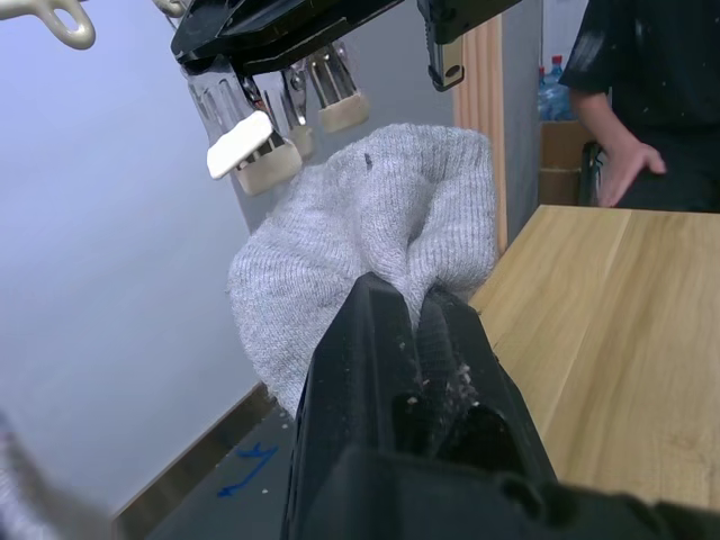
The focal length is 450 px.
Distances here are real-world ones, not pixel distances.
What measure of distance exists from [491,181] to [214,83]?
0.280 feet

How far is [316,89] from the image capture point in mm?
157

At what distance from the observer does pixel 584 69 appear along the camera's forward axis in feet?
2.755

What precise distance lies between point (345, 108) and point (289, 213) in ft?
0.189

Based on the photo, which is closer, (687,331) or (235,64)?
(235,64)

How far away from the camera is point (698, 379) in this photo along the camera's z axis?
26.2cm

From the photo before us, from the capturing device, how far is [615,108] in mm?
869

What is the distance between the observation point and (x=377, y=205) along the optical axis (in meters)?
0.101

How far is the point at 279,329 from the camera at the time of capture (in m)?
0.106

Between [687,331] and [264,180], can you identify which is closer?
[264,180]

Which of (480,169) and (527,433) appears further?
(480,169)

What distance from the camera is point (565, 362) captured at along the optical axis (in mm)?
318

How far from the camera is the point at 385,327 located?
0.223 feet

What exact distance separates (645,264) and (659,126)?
64.5 cm

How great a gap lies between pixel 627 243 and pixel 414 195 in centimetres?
38.3

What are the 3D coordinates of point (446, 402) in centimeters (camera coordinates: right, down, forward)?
(1.3, 1.9, 6.4)

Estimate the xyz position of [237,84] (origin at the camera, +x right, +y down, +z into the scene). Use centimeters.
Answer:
(-3.5, -5.5, 12.8)
